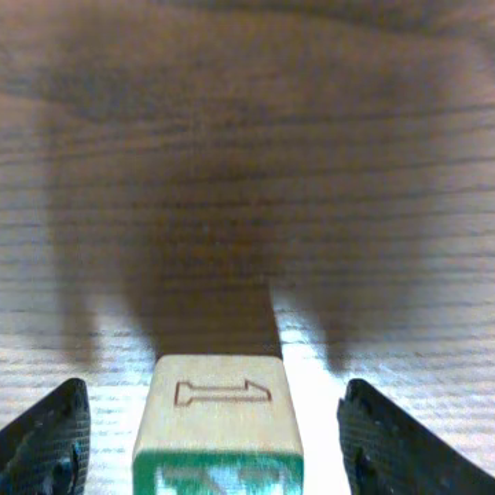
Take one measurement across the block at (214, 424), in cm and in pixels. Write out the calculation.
True span ≈ 2.8 cm
Endpoints: (140, 424), (296, 424)
Span in pixels = 296 - 140 = 156 px
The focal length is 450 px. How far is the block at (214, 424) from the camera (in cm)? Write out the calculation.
Depth = focal length * true span / span in pixels = 450 * 2.8 / 156 = 8.1 cm
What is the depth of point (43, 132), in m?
0.089
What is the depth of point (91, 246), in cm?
9.5
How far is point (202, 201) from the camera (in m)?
0.092
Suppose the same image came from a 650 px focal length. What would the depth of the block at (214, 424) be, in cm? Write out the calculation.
Depth = focal length * true span / span in pixels = 650 * 2.8 / 156 = 11.7 cm
